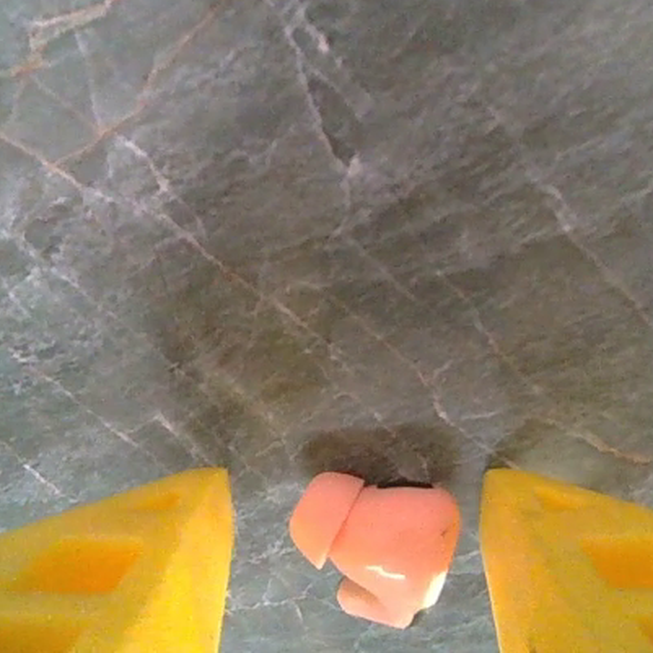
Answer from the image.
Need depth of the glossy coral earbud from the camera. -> 8.6 centimeters.
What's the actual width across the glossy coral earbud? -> 2.3 centimeters.
